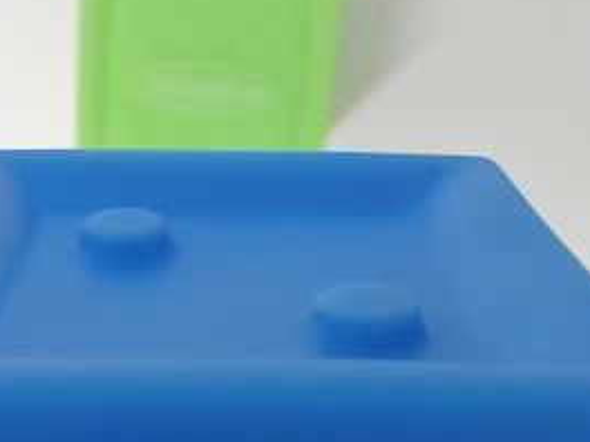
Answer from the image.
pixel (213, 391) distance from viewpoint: 7 centimeters.
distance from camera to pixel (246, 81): 23 centimeters.
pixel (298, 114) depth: 24 centimeters.
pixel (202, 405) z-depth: 7 centimeters.
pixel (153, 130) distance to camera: 24 centimeters.
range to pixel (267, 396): 7 centimeters.
